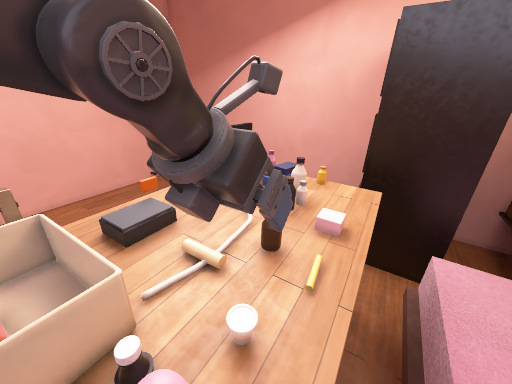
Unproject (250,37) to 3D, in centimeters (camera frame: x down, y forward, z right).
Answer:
(-162.0, 234.5, -5.8)

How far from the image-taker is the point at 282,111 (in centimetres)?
242.7

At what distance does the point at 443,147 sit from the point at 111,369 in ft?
5.216

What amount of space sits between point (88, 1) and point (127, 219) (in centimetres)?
67.4

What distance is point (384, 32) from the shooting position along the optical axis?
1.774 m

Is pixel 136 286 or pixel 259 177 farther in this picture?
pixel 136 286

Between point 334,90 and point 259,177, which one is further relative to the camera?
point 334,90

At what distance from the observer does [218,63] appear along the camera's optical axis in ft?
8.679

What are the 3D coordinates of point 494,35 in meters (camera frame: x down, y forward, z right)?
(-0.690, 0.986, 1.051)

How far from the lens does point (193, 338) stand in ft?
1.344

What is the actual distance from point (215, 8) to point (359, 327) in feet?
10.372

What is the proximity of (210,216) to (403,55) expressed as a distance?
1458mm

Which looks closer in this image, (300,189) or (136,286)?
(136,286)

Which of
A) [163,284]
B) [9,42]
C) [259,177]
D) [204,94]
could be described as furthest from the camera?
[204,94]

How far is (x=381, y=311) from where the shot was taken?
129.7 cm

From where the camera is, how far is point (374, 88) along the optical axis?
6.326 ft

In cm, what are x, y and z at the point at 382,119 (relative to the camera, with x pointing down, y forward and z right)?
(-42.3, 130.7, 73.9)

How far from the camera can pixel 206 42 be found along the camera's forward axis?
2.637 meters

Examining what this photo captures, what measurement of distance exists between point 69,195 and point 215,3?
8.462 feet

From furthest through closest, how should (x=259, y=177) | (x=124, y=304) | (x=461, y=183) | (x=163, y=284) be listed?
(x=461, y=183), (x=163, y=284), (x=124, y=304), (x=259, y=177)

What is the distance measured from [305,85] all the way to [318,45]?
1.119 feet

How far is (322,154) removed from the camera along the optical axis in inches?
92.60

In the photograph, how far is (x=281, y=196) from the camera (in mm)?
212
